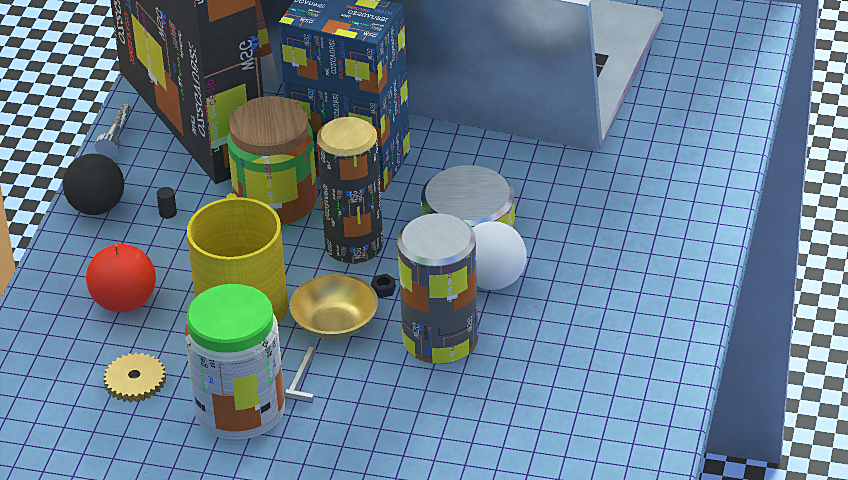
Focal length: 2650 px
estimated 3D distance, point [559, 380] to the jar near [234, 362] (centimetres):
29
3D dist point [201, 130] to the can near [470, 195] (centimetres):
26
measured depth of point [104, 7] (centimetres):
396
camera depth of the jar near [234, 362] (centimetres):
216
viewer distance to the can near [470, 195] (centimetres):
240
